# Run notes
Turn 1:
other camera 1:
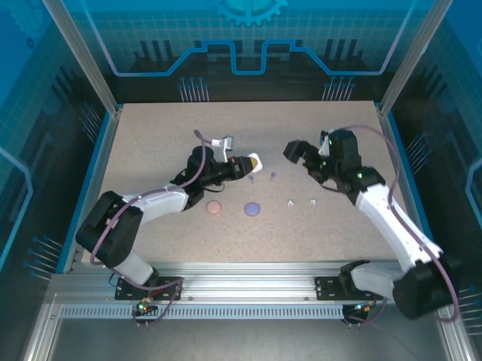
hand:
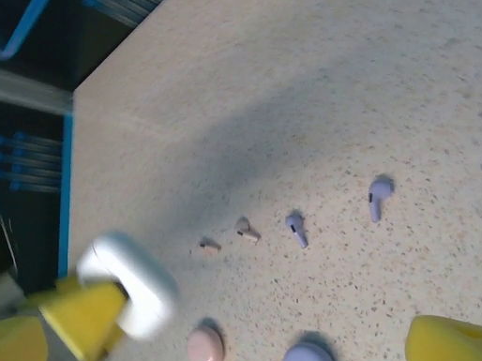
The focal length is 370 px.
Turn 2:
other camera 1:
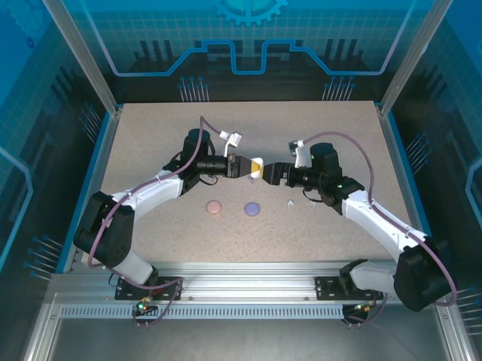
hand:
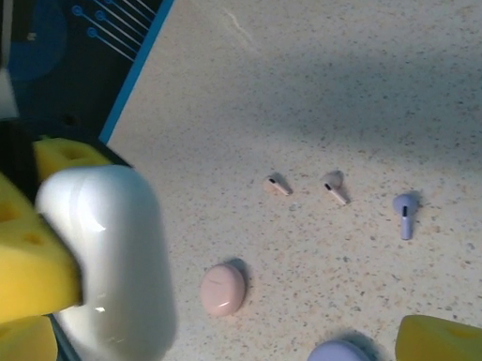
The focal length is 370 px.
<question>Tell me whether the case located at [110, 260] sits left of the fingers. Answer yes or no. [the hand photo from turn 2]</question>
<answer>yes</answer>
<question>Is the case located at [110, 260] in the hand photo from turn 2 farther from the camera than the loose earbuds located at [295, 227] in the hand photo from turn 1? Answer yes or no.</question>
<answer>no</answer>
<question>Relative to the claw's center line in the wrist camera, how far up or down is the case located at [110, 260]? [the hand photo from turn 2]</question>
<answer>18 mm up</answer>
